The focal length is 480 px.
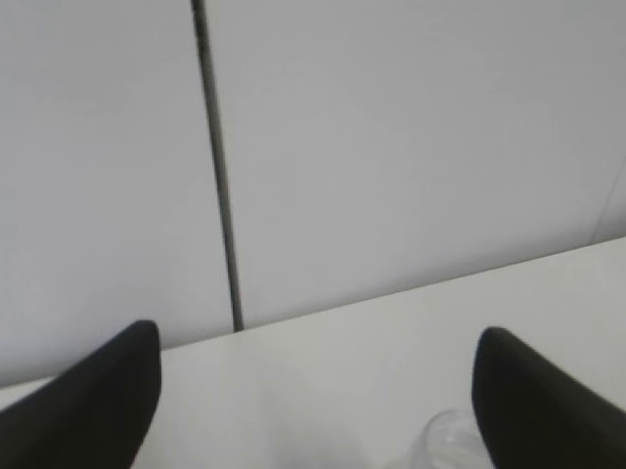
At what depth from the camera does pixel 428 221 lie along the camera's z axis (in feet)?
1.407

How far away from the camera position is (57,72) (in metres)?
0.262

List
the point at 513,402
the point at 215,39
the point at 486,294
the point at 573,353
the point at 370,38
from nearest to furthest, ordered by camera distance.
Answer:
1. the point at 513,402
2. the point at 215,39
3. the point at 370,38
4. the point at 573,353
5. the point at 486,294

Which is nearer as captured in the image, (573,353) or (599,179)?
(573,353)

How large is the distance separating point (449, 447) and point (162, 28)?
0.319m

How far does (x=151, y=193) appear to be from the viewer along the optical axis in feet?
1.045

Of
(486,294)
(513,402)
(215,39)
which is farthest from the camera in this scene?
(486,294)

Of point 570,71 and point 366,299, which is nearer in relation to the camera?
point 570,71

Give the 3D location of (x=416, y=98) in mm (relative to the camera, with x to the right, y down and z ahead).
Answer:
(75, -87, 349)

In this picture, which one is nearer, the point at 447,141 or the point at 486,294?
the point at 447,141

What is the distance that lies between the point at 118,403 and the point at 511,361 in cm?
8.0

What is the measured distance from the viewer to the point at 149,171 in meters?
0.309

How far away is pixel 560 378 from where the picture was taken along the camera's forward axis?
93mm

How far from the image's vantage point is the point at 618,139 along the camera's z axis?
1.507ft

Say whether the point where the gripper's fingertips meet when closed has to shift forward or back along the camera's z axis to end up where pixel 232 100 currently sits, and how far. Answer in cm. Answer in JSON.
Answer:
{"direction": "forward", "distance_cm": 18.1}

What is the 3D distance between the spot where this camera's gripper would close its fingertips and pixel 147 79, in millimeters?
220

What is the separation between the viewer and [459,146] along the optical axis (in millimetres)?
390

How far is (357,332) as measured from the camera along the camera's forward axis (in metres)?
0.411

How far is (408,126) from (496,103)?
0.078m

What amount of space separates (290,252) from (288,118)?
11.7cm

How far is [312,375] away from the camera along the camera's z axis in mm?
374

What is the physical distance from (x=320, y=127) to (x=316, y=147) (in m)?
0.015

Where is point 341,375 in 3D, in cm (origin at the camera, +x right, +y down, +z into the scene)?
(2.2, 12.2, 37.4)

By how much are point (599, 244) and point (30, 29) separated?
543mm

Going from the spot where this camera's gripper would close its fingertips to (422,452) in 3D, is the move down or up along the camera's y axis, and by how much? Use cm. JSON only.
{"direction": "down", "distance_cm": 12.2}

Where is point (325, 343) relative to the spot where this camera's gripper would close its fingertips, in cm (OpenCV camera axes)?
(0.7, 6.9, 28.0)

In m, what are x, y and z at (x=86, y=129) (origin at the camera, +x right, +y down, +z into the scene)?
(-0.132, -0.052, 0.283)
